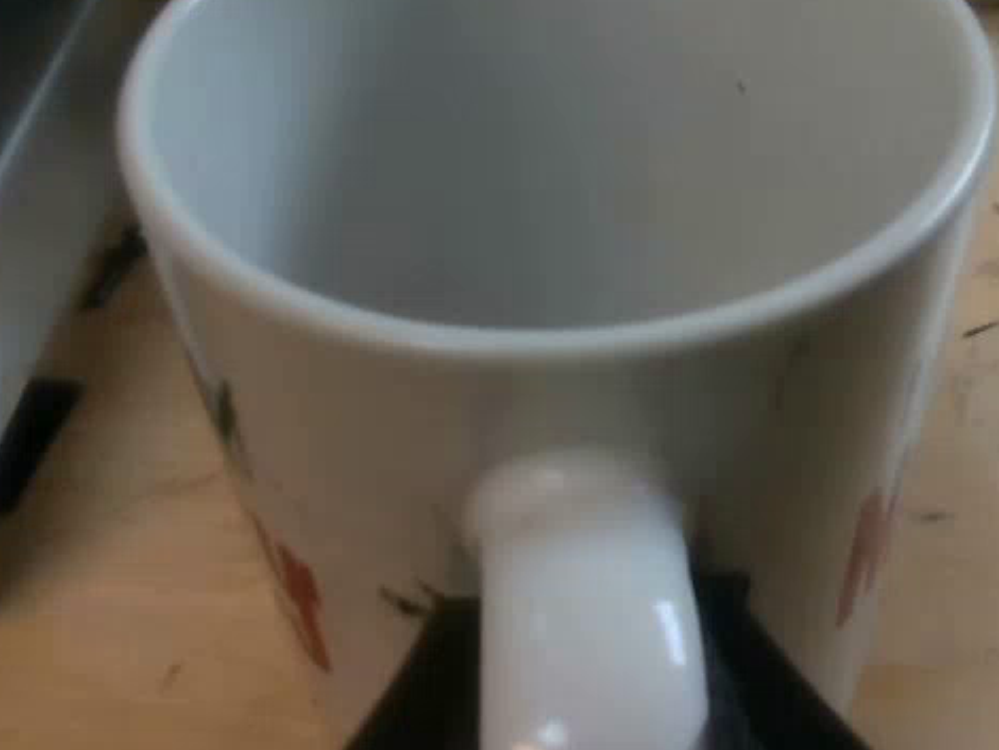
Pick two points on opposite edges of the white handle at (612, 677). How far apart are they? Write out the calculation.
Physical span ~ 1.6 cm
Edges: (481, 685), (704, 672)
Apparent span = sqrt((704 - 481)**2 + (685 - 672)**2) = 223 px
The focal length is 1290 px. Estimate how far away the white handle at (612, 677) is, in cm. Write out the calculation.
Depth = focal length * physical span / apparent span = 1290 * 1.6 / 223 = 9.3 cm
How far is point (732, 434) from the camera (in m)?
0.11
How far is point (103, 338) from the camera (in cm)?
28.9
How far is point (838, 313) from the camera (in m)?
0.11
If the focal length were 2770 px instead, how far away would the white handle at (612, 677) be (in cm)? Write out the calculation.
Depth = focal length * physical span / apparent span = 2770 * 1.6 / 223 = 19.9 cm
